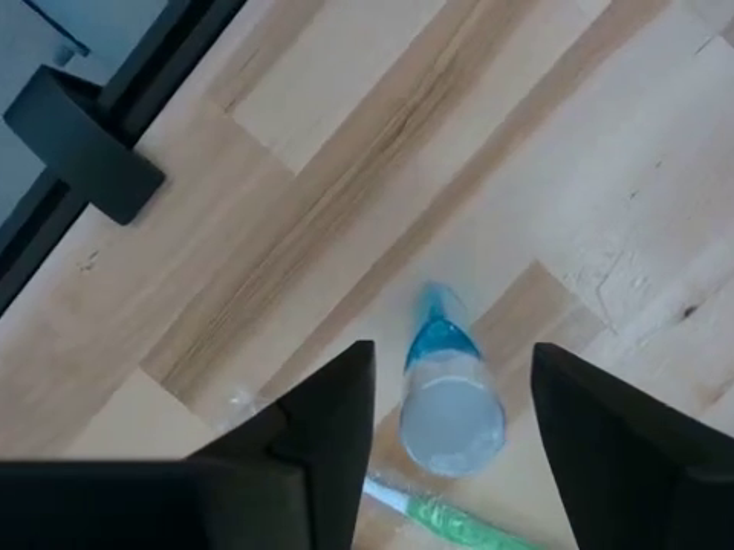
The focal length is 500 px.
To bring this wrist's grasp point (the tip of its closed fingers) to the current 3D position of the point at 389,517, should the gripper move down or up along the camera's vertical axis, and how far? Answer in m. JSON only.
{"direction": "down", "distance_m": 0.080}

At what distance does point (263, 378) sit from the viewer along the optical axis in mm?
201

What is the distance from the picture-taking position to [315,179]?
0.616 feet

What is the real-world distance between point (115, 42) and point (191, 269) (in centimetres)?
8.9

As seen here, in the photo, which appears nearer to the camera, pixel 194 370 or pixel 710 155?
pixel 710 155

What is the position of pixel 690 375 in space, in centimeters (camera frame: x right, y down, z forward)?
(12.4, 3.8, 17.9)

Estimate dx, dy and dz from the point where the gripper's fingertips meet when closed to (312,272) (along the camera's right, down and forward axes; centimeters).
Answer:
(-4.0, -2.0, 8.5)

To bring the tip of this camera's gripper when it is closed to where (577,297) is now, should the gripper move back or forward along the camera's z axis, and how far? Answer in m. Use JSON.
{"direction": "forward", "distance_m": 0.073}

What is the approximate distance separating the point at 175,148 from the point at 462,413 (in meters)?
0.151

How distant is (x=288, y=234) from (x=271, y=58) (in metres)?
0.064

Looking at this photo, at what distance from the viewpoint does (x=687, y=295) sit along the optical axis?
0.175 m

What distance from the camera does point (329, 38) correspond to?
0.180m

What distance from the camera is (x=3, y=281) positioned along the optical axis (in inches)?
8.23

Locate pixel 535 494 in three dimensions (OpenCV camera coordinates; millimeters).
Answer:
(68, 88, 193)

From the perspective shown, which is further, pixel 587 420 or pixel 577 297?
pixel 577 297

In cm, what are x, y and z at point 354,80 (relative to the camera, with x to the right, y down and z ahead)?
(-0.4, -7.1, 18.1)

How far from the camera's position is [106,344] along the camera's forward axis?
208mm

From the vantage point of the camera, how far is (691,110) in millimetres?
167

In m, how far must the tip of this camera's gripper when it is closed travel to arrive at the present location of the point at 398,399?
0.093

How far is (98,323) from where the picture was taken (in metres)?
0.207

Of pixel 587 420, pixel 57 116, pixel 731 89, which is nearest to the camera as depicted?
pixel 587 420

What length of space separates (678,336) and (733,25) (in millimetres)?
112

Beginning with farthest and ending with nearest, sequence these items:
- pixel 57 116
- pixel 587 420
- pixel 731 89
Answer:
pixel 57 116
pixel 731 89
pixel 587 420

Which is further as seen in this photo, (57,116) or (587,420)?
(57,116)

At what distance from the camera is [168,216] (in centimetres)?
19.7

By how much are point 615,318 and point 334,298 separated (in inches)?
4.22

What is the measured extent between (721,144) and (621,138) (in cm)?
3.6
